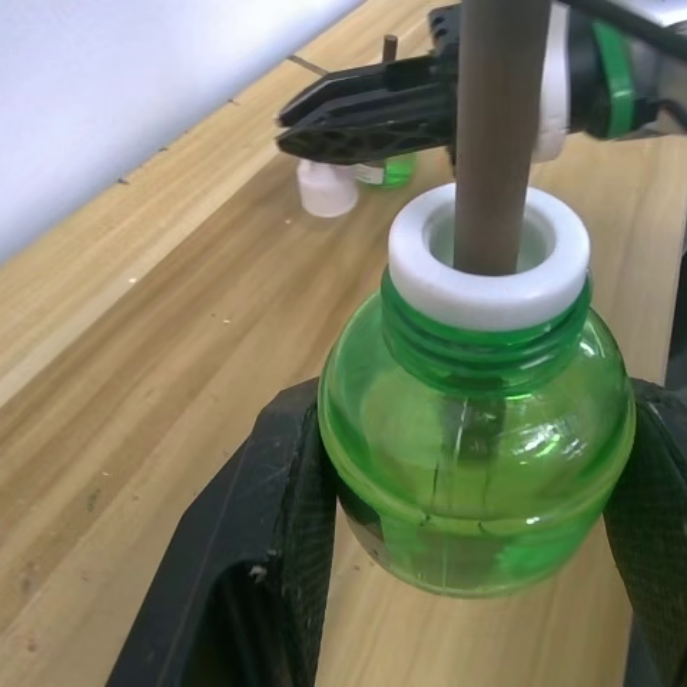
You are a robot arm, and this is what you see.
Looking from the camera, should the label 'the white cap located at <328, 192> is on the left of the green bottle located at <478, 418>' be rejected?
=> no
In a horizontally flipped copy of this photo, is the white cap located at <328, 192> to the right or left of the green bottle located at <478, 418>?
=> right
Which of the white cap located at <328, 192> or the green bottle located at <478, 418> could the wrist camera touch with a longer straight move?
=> the white cap
